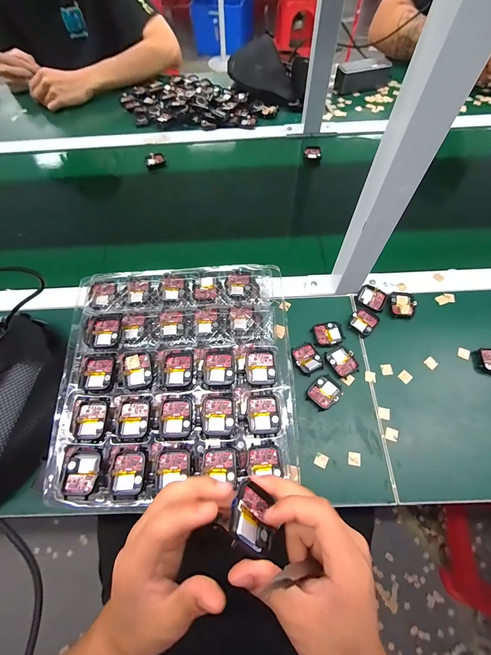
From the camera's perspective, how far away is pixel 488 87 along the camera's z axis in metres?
0.73

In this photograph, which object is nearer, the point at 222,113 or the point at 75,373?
the point at 75,373

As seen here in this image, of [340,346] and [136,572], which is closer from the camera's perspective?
[136,572]

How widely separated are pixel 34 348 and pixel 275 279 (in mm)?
376

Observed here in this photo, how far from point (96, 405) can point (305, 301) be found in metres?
0.34

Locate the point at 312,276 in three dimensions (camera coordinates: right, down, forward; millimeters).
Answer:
(115, -88, 498)

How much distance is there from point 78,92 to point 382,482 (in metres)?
1.09

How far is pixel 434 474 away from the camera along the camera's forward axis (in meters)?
0.38

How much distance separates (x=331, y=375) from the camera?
0.42 meters

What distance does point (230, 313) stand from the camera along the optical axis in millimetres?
394

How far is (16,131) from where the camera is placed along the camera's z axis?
82.1cm

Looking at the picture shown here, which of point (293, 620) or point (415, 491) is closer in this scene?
point (293, 620)

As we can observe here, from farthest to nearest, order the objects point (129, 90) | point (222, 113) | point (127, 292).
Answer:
point (129, 90) → point (222, 113) → point (127, 292)

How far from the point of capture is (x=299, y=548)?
232 millimetres

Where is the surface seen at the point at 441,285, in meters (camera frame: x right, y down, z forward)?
(0.326, -0.070, 0.483)

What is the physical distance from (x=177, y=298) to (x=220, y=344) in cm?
9.5

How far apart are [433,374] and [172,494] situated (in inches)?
15.30

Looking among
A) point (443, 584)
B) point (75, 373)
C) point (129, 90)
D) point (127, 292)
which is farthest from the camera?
point (443, 584)

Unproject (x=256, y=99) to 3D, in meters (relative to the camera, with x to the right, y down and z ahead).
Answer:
(0.027, -0.566, 0.723)

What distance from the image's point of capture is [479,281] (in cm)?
48.2

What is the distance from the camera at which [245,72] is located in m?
0.73

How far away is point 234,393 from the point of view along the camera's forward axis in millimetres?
349

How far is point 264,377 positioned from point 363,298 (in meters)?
0.23
